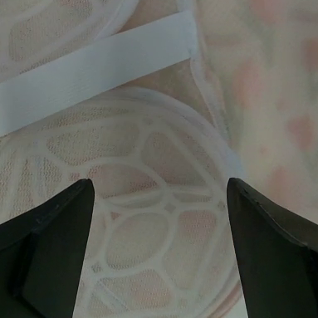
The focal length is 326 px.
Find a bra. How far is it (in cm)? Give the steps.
Location: (61, 92)
Edges: (58, 58), (76, 102)
Size in pixels = √((76 − 58)² + (102 − 58)²) = 48 px
True size ≈ 2.6 cm
Distance from the camera = focal length × true size / size in pixels = 326 × 2.6 / 48 = 17.7 cm
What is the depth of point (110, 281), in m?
0.194
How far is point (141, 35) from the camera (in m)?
0.171
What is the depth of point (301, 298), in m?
0.071
